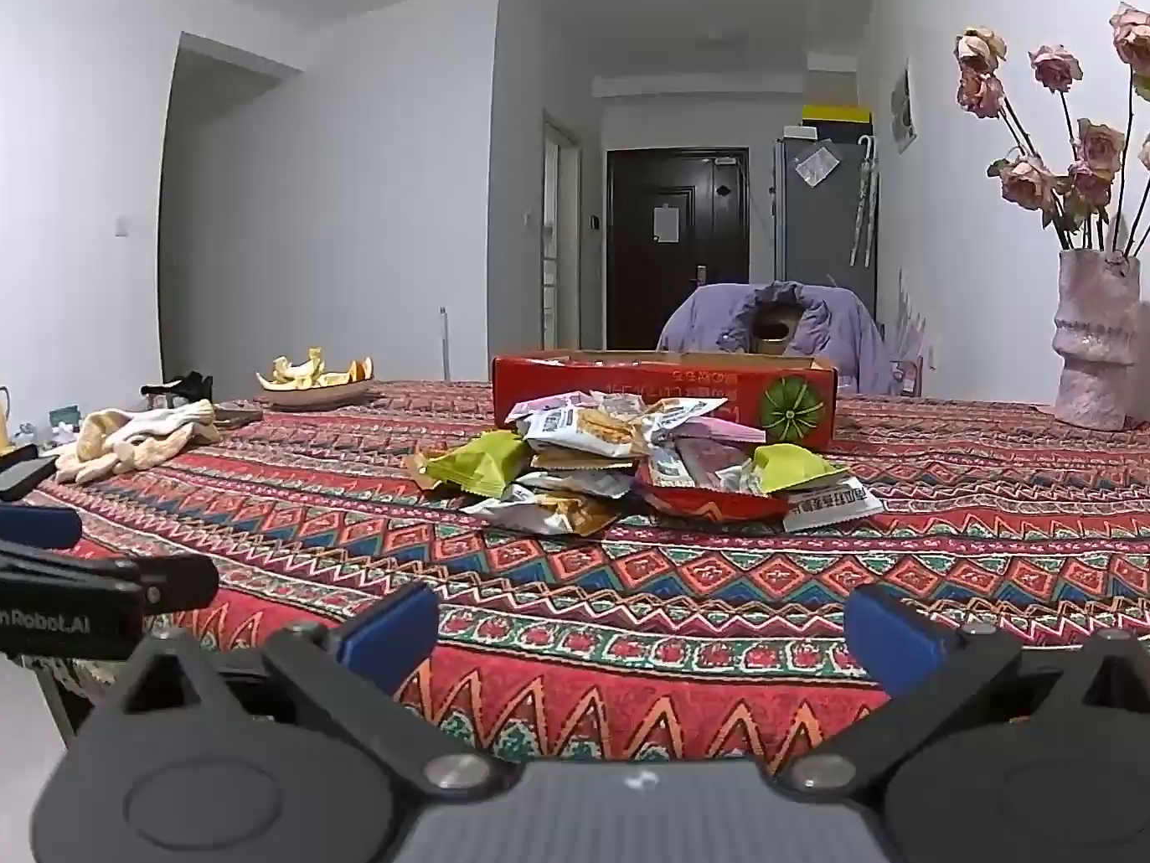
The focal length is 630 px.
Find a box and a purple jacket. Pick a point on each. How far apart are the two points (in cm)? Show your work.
Box: pixel (788, 398), depth ≈ 53.9 cm
Purple jacket: pixel (834, 326), depth ≈ 142.5 cm
Gap in the image plane ≈ 40.3 cm
Depth gap = 142.5 - 53.9 = 88.6 cm
Distance = sqrt(gap in the image plane^2 + depth gap^2) = sqrt(40.3^2 + 88.6^2) = 97.3 cm
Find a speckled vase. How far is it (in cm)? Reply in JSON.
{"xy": [1100, 284], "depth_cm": 62.1}
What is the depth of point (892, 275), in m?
2.654
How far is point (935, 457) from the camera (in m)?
0.516
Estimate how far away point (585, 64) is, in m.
4.103
